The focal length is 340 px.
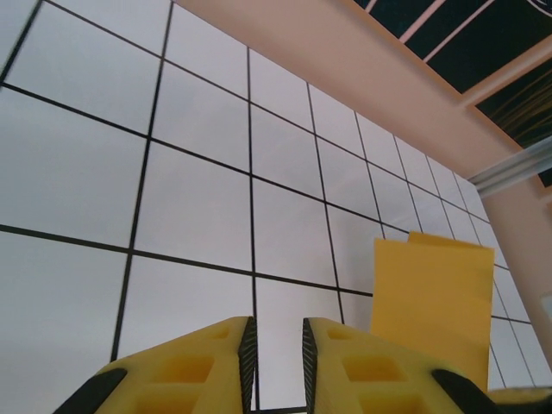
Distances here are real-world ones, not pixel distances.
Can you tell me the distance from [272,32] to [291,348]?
0.376 meters

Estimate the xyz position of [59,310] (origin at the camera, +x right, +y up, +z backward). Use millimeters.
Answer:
(-121, -57, -191)

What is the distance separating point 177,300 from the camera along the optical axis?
0.769 ft

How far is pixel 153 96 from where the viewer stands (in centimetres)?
30.2

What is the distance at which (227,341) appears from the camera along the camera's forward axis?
0.247ft

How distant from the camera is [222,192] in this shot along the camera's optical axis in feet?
0.990

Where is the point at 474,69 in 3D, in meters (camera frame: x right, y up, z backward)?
(0.301, 0.209, -0.507)

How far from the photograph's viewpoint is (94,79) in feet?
0.890

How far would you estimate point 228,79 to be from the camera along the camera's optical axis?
37.7 cm

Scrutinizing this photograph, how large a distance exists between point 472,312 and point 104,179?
29.2cm

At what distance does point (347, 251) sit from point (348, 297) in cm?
5.3

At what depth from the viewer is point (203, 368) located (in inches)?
2.77

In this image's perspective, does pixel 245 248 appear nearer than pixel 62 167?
No

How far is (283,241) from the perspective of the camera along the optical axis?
321mm

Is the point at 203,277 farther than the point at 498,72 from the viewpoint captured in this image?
No

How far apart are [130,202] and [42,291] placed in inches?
3.15

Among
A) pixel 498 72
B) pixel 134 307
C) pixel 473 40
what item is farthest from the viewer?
pixel 498 72

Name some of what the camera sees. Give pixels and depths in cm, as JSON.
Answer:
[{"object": "paper", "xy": [430, 302], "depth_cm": 27.2}]
